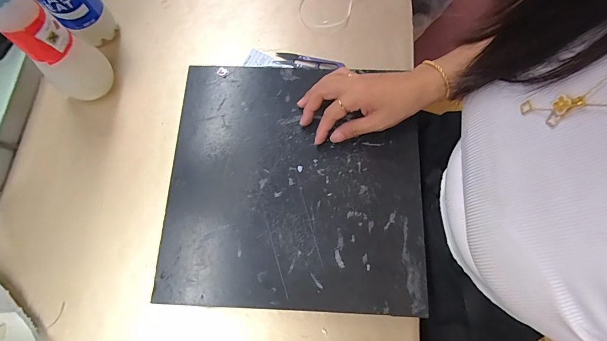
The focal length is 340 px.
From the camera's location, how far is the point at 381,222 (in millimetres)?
394

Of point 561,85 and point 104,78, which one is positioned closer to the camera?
point 561,85

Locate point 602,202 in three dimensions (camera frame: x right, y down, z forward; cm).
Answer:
(16.1, 1.7, 18.1)

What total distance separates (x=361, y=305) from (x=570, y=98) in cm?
27.1

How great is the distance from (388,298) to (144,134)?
1.217ft

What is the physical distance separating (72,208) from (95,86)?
0.542 ft

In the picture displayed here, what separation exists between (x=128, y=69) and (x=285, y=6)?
0.25m

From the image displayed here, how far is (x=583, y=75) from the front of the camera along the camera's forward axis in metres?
0.20

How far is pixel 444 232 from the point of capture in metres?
0.40

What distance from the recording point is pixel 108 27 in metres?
0.49

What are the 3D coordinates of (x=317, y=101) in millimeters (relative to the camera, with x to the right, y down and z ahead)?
(17, -81, 399)

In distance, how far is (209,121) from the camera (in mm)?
433

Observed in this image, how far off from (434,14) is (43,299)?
2.851 ft

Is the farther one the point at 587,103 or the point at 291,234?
the point at 291,234

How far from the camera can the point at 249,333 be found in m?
0.38

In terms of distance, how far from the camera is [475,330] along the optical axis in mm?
394

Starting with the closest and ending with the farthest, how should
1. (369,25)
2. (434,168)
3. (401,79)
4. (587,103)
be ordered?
(587,103) → (401,79) → (434,168) → (369,25)

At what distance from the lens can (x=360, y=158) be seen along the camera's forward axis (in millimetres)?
416

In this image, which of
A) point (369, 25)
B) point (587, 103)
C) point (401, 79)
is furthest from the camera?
point (369, 25)

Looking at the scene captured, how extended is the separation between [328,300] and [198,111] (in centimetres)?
27.9

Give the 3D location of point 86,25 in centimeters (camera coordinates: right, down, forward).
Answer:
(-29.0, -19.5, 45.4)

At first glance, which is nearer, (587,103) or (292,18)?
(587,103)

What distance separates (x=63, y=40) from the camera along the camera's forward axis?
0.38 metres
